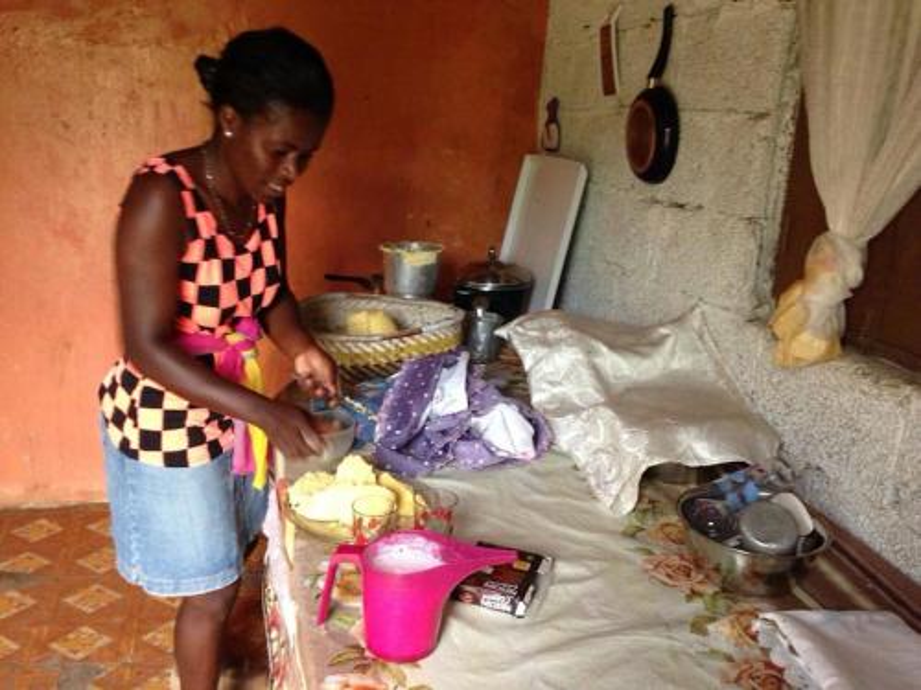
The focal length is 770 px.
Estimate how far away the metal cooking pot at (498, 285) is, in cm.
207.4
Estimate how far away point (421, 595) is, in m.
0.866
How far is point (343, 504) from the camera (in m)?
1.130
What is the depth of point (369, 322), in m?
1.816
